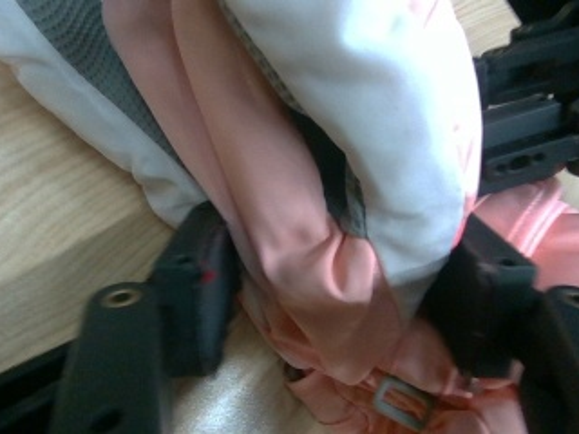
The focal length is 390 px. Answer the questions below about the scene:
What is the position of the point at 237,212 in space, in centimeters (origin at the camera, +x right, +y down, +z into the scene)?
(-1.1, -0.1, 8.3)

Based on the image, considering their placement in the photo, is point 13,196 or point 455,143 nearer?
point 455,143

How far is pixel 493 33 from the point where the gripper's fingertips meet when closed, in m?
0.253

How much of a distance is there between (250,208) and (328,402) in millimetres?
54

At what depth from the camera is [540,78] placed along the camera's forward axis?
4.98 inches

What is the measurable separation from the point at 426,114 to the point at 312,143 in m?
0.021

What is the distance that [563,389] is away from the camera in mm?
57

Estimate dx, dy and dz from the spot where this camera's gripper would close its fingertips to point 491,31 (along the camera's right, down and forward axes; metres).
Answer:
(0.134, -0.140, 0.164)

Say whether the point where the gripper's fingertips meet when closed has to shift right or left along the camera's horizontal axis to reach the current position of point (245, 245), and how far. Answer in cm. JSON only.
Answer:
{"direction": "left", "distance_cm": 1.9}

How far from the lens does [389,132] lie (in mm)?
65

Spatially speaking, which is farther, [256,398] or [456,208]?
[256,398]

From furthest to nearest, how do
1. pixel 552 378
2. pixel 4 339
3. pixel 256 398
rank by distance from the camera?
pixel 256 398 → pixel 4 339 → pixel 552 378

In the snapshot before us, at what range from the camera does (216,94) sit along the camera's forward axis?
7.2 cm

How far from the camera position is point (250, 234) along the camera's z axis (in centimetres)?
8.1

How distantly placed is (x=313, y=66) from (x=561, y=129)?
9.5 cm

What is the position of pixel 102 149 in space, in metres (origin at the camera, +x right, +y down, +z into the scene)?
(-0.045, -0.016, 0.095)

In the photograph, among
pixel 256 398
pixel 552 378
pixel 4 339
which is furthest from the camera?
pixel 256 398

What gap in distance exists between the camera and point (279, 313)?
0.090 meters

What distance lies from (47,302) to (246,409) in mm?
57

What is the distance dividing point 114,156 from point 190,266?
0.126 ft

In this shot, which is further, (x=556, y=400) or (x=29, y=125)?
(x=29, y=125)

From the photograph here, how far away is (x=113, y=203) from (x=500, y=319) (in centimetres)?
9.5

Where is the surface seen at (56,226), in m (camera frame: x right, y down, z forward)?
(-0.057, 0.002, 0.096)

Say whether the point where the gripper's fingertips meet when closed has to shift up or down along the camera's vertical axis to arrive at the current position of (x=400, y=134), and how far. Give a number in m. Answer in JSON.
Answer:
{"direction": "up", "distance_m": 0.021}

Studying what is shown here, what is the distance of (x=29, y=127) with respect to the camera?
3.92 inches

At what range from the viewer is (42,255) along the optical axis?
3.64 inches

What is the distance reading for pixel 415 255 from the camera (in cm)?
7.6
